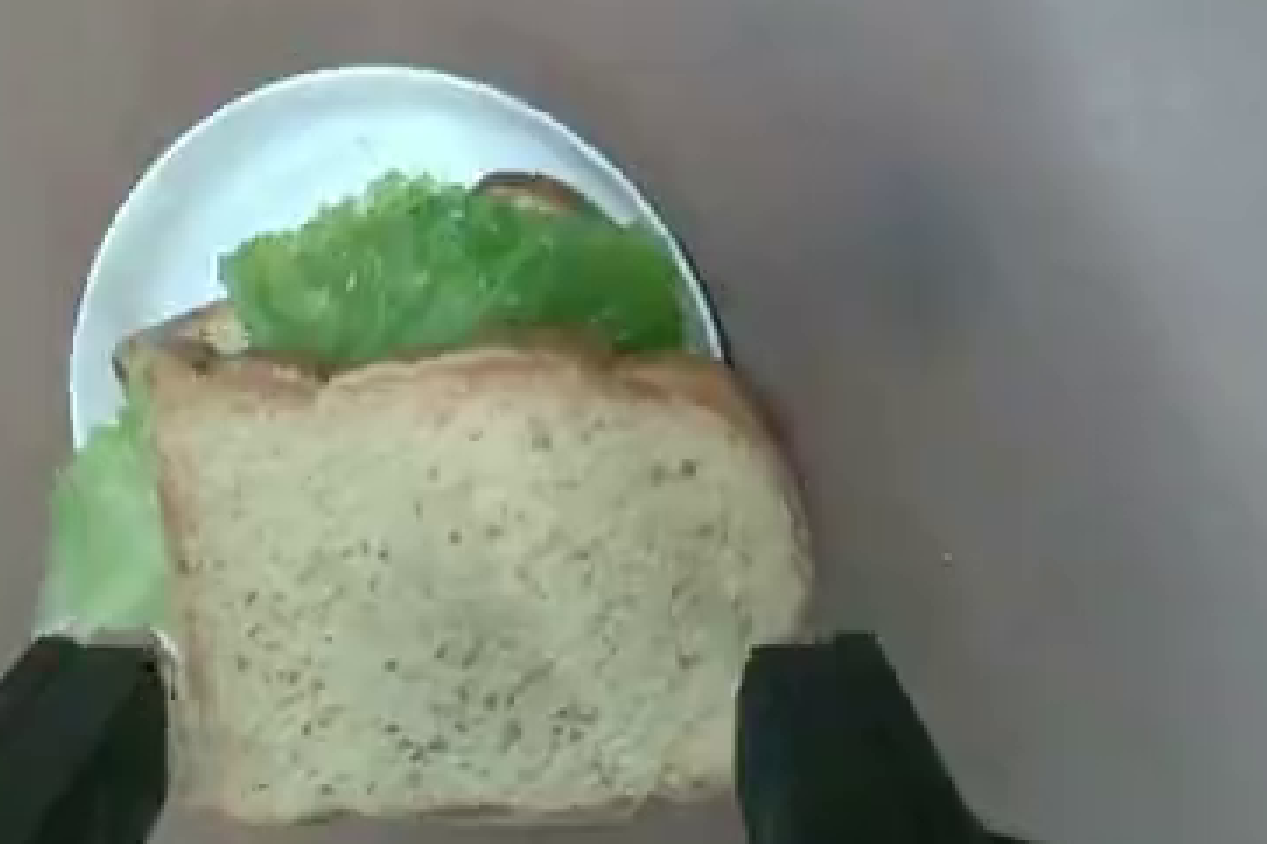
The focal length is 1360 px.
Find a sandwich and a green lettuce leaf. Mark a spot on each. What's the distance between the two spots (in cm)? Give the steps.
Sandwich: pixel (460, 541), depth ~ 28.5 cm
Green lettuce leaf: pixel (407, 267), depth ~ 32.5 cm
Offset in the image plane ~ 5.9 cm
Depth offset = 32.5 - 28.5 = 4.0 cm
Total distance = sqrt(offset in the image plane**2 + depth offset**2) = sqrt(5.9**2 + 4.0**2) = 7.1 cm
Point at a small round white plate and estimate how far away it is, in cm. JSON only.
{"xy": [306, 138], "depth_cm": 35.7}
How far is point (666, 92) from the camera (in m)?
0.337
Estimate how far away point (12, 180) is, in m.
0.401
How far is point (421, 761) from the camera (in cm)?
29.6
